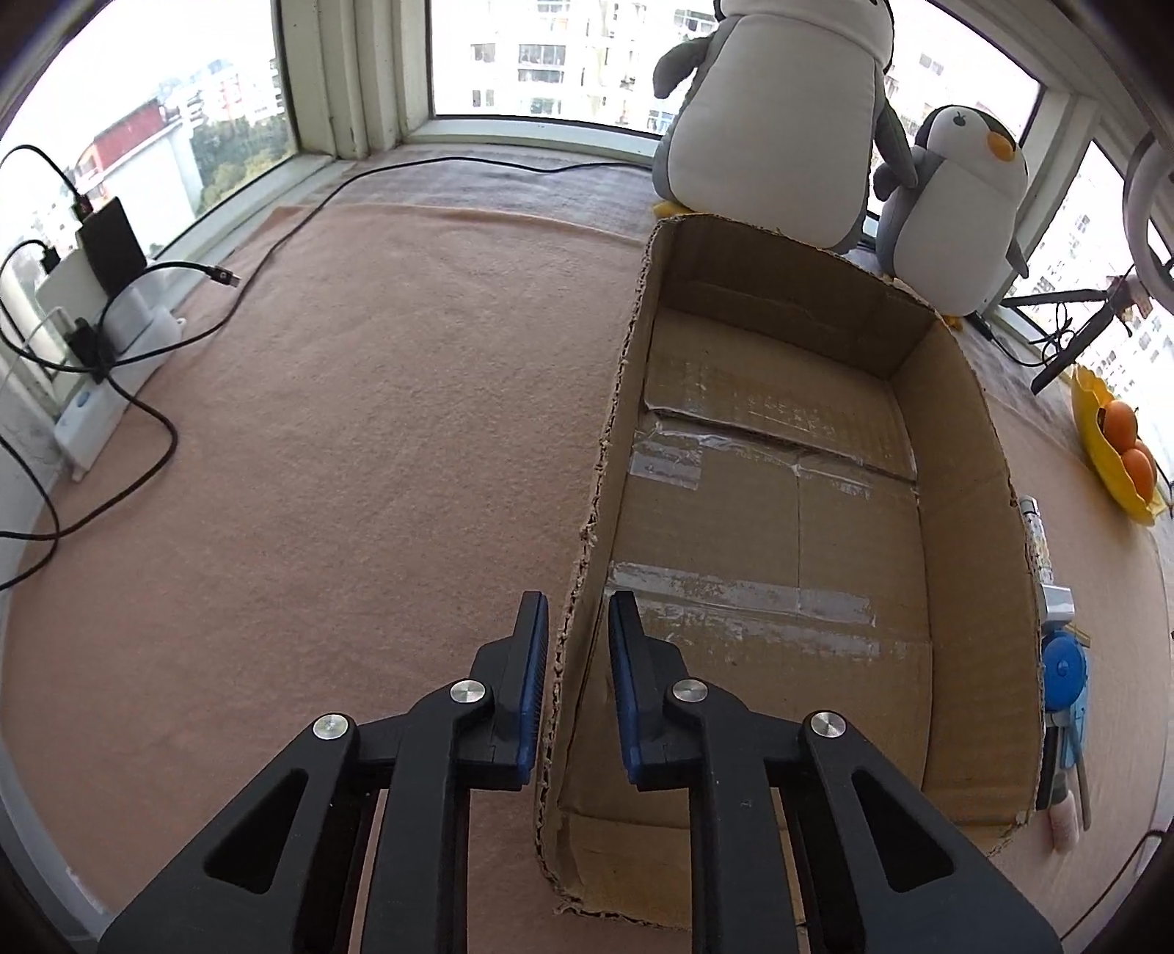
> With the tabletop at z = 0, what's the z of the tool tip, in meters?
0.024
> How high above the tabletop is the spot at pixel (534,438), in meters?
0.000
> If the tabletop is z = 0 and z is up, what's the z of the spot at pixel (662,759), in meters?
0.075
